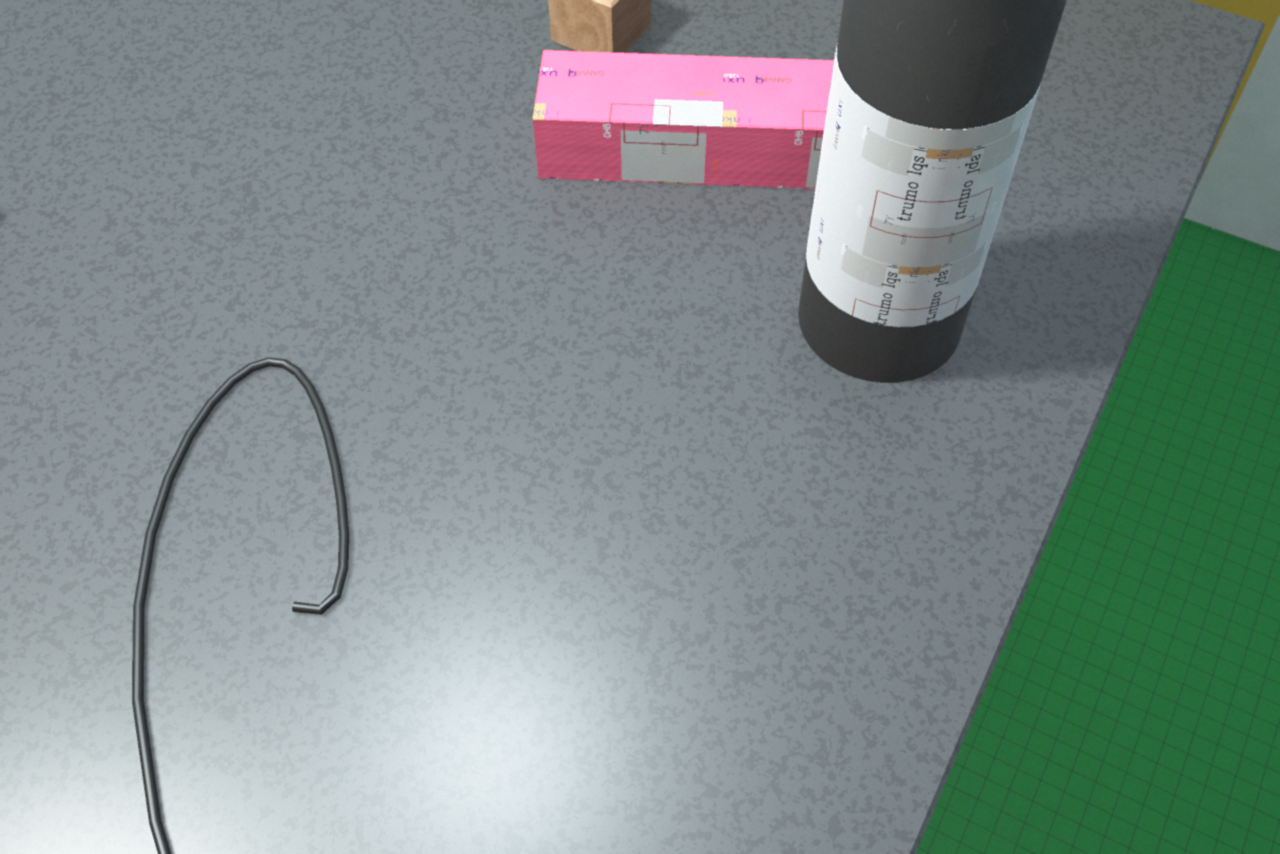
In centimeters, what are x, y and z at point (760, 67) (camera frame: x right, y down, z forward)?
(6.0, -17.9, 64.7)

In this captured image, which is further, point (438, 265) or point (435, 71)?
point (435, 71)

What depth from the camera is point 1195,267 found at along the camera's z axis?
1.837 metres

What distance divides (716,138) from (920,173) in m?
0.170

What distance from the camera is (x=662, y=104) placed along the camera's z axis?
632 millimetres

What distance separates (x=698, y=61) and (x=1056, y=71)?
0.204 meters

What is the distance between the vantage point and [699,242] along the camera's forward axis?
63.5cm

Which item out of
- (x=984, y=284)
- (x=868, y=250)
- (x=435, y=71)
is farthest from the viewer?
(x=435, y=71)

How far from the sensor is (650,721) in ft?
1.622

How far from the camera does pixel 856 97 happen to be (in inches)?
18.65

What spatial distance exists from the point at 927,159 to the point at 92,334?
0.385 m

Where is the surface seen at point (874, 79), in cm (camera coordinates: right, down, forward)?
(8.3, -12.3, 46.0)

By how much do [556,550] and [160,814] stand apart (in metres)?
0.178

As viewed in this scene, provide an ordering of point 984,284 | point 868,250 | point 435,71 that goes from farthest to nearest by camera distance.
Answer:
point 435,71 → point 984,284 → point 868,250

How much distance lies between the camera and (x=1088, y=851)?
137.0 centimetres

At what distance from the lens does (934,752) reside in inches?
19.17

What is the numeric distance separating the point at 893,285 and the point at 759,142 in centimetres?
13.5

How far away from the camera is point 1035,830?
1.383m

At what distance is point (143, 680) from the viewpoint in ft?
1.648

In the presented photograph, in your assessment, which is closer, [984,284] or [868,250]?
[868,250]

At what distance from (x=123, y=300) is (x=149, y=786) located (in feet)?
0.804

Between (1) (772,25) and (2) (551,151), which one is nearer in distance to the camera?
(2) (551,151)

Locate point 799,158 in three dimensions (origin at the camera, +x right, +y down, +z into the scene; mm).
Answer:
(78, -131, 638)
